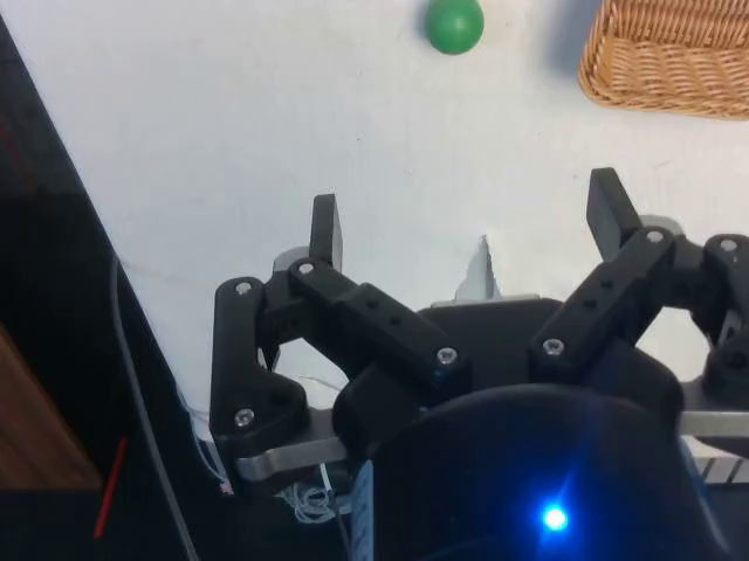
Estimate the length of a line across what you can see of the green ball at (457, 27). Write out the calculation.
True size ≈ 4.5 cm
Edge pixels: (421, 27), (483, 27)
Apparent size = 483 - 421 = 62 px
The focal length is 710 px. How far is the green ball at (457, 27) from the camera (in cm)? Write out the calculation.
Distance from the camera = focal length · true size / apparent size = 710 · 4.5 / 62 = 51.5 cm
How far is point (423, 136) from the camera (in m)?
0.621
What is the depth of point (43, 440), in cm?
104.7
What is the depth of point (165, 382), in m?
1.301
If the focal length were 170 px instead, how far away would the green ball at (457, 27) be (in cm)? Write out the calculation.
Distance from the camera = focal length · true size / apparent size = 170 · 4.5 / 62 = 12.3 cm
